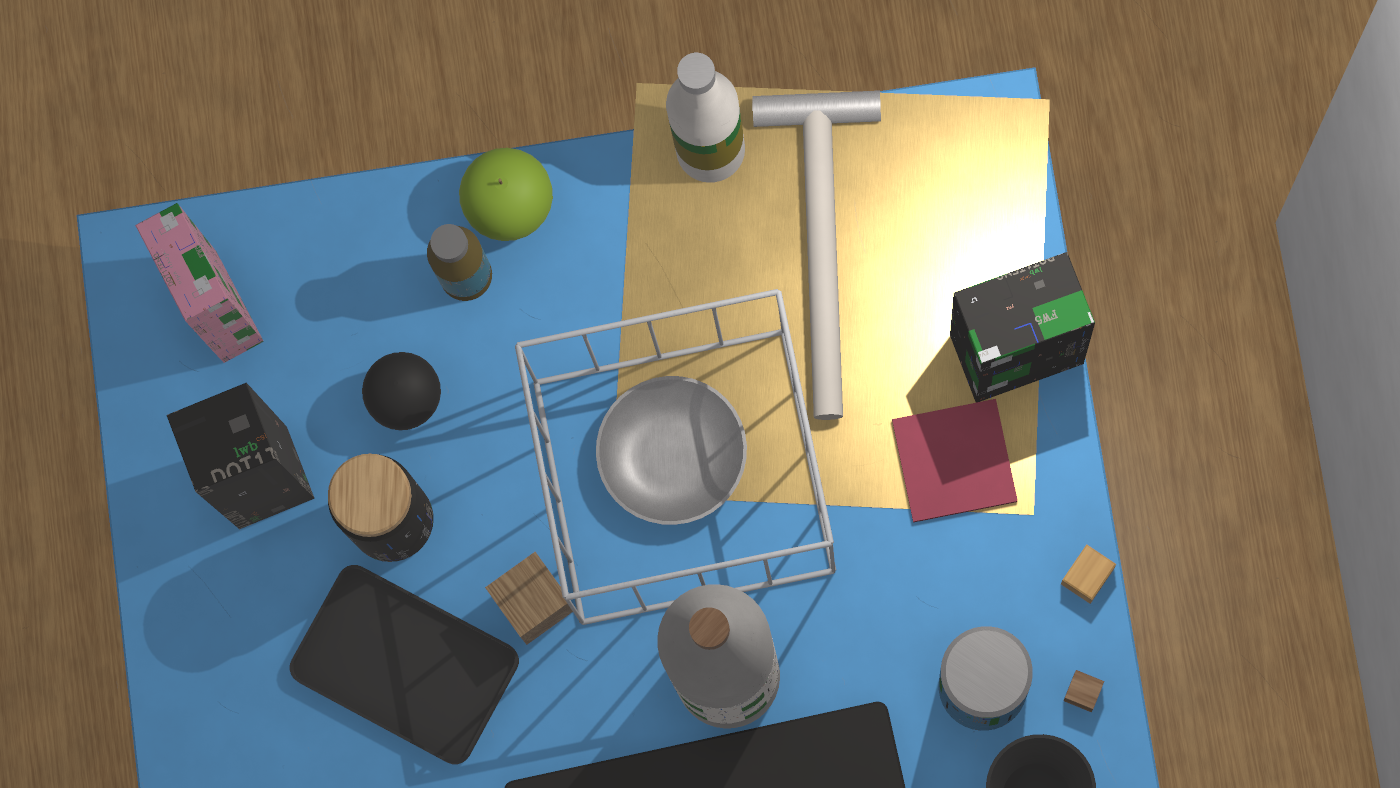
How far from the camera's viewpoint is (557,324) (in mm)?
2872

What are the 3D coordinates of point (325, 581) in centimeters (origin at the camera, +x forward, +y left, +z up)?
(283.7, 31.9, -16.0)

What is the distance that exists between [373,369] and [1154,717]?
3.622 feet

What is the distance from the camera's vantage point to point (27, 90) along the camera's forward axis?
12.272ft

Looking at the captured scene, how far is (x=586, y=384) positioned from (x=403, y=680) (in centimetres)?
29.7

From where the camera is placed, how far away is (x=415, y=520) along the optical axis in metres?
2.751

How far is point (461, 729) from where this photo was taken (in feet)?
9.195

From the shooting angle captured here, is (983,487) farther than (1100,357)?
No

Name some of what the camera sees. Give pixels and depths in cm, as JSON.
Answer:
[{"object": "box", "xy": [1021, 327], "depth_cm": 268.5}]

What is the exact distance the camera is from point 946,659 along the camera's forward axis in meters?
2.686

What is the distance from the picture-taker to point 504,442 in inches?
112.34

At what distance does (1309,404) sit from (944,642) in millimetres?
931

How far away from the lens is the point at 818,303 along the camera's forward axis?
2.837 m

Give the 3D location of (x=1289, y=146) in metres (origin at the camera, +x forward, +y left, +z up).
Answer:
(3.649, -0.645, 0.271)

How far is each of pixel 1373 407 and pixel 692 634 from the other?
97.6 cm

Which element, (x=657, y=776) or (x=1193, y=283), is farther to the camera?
(x=1193, y=283)

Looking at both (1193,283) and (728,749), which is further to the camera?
(1193,283)

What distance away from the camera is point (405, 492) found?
8.896ft
